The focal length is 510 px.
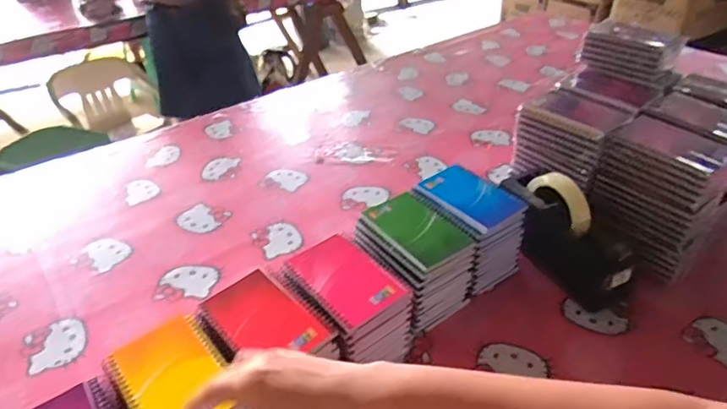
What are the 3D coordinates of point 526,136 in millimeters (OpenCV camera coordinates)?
(244, -102, 765)

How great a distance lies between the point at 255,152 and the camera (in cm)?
99.3

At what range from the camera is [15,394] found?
1.904ft

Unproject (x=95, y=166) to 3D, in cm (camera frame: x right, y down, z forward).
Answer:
(-51.7, -7.2, 98.4)

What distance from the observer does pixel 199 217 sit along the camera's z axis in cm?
83.3

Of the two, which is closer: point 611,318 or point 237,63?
point 611,318

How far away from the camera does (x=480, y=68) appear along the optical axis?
1.294 metres

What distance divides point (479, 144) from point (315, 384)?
2.430 ft

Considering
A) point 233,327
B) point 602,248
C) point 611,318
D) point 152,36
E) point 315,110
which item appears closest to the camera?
point 233,327

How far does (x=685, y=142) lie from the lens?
703 mm

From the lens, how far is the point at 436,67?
1328mm

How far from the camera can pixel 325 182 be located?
2.984 feet

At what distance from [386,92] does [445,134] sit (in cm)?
28.2

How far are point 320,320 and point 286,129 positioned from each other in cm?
62.2

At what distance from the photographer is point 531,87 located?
123.9 cm

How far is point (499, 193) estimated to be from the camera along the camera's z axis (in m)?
0.672

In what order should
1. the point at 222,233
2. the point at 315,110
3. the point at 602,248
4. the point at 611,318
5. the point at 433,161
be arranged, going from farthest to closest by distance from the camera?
the point at 315,110, the point at 433,161, the point at 222,233, the point at 602,248, the point at 611,318

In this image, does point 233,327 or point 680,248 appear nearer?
point 233,327

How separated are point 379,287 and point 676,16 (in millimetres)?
2248

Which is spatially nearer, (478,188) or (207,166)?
(478,188)

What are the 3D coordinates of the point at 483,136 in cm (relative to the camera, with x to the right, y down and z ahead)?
(24.1, -13.6, 102.3)

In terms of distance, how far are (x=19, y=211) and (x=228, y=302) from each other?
554 millimetres

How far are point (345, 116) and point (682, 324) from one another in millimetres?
731
